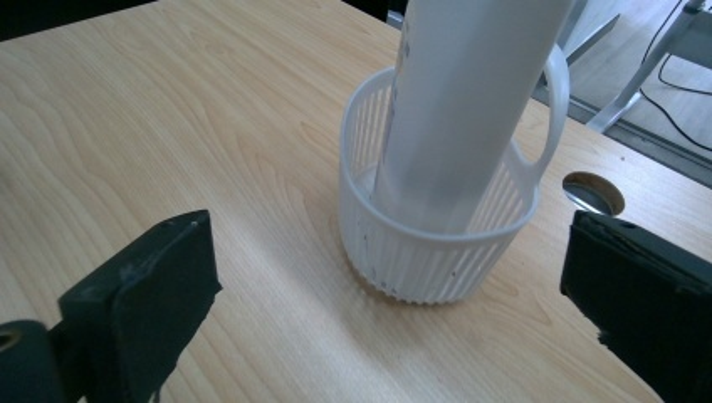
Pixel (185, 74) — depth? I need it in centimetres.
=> 38.0 cm from the camera.
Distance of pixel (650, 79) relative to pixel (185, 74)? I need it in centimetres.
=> Best guess: 184.9 cm.
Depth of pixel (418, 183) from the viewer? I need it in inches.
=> It's about 6.6 in away.
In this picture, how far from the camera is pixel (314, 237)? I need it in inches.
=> The depth is 10.3 in.
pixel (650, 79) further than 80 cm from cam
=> Yes
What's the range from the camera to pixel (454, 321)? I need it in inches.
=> That's 9.0 in.
